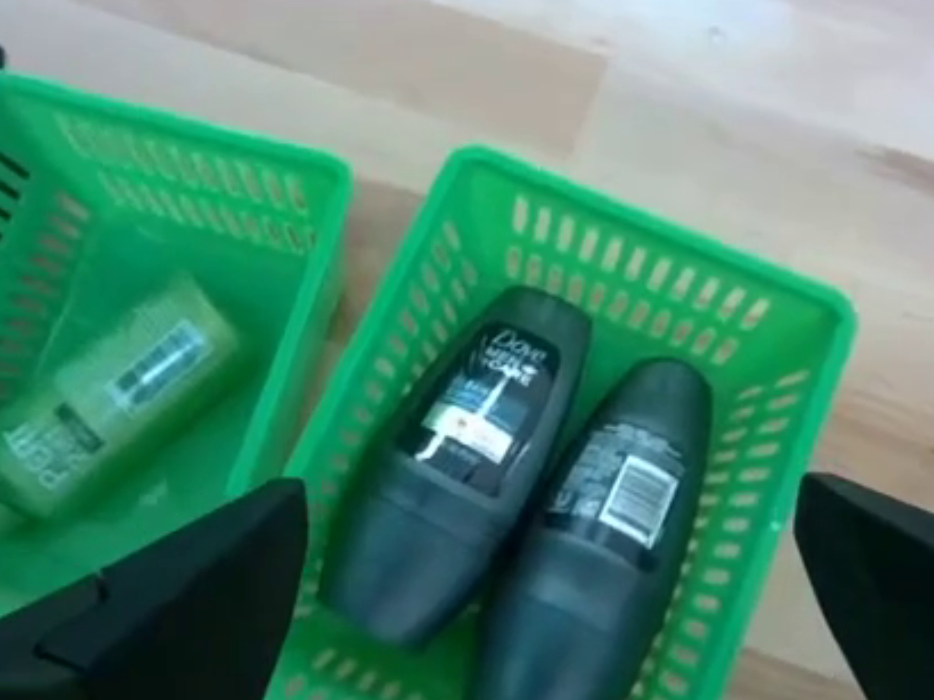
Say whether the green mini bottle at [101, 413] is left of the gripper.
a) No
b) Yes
b)
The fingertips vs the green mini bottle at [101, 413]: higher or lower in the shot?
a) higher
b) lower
b)
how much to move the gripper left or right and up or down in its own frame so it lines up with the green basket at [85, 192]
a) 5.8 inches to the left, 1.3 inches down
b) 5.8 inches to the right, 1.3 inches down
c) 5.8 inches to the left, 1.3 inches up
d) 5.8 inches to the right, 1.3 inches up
c)
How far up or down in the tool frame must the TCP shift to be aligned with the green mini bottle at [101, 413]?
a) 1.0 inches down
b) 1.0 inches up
a)
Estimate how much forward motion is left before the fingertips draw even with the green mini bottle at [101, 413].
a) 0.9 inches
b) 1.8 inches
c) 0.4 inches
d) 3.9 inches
d)
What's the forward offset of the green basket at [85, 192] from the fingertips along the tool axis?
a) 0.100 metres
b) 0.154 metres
b)
